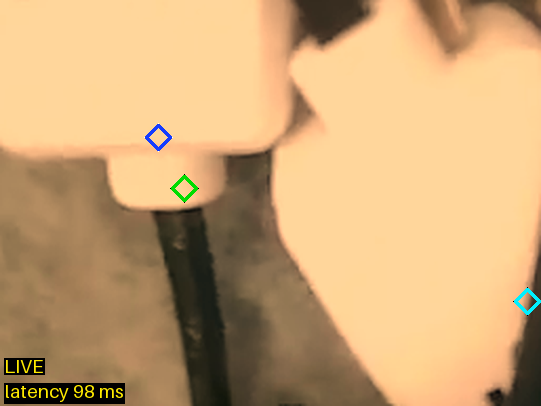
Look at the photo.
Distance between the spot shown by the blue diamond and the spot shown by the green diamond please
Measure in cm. 0.7 centimeters
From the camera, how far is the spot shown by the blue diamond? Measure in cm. 9.1 centimeters
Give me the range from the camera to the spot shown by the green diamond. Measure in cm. 9.7 centimeters
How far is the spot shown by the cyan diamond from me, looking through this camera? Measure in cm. 8.4 centimeters
